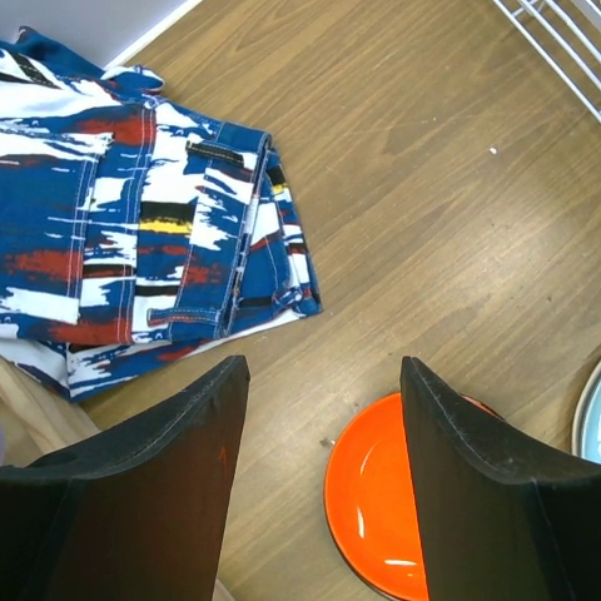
> L/R offset to the orange-red bowl at (378,501) from the tips, in cm? Positive means right.
+3.3
> Is the patterned cloth at (115,226) located at the right of the gripper, in this picture?
no
> Teleop check — nudging the hand 8 centimetres forward, would it still be short of the orange-red bowl at (378,501)?
no
> How far away along the pointing direction is the patterned cloth at (115,226) from the gripper fingertips, in cm?
21.5
